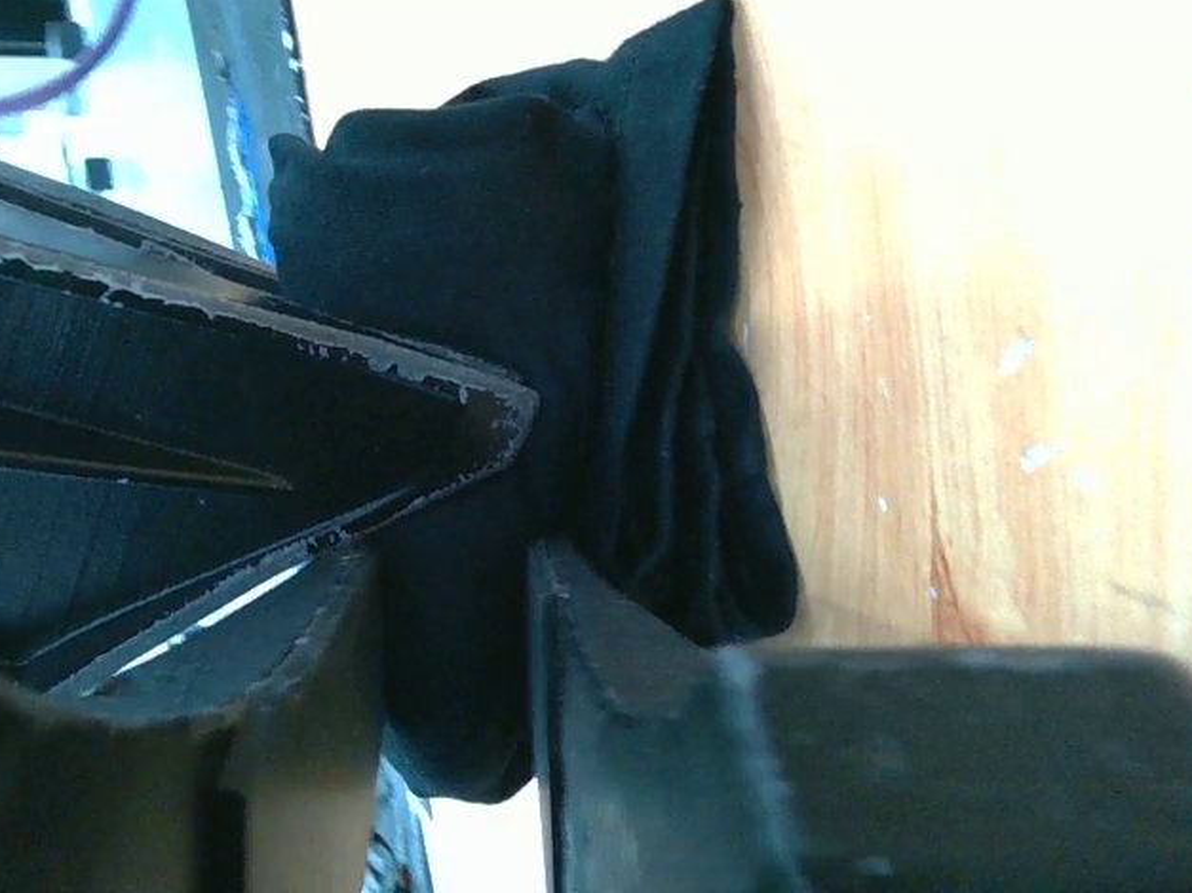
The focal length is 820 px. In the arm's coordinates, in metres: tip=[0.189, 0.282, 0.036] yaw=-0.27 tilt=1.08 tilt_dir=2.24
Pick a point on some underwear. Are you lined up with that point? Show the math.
Underwear: pixel (647, 361)
Where the gripper would land if lowered vertically: (583, 495)
Offset right in the picture: about 0.033 m
Offset up in the picture: about 0.037 m
Picture right, in the arm's axes = (cos(yaw), sin(yaw)) = (cos(-0.27), sin(-0.27)) = (0.964, -0.267)
Picture up, in the arm's axes = (-sin(yaw), cos(yaw)) = (0.267, 0.964)
Move = offset right * picture right + offset up * picture up = 0.033 * (0.964, -0.267) + 0.037 * (0.267, 0.964) = (0.042, 0.027) m
Goal = tip + move = (0.189, 0.282) + (0.042, 0.027) = (0.231, 0.309) m
Distance to move = sqrt(0.042^2 + 0.027^2) = 0.050 m
Lined up (within 0.02 m)? 0.050 >= 0.02, so no
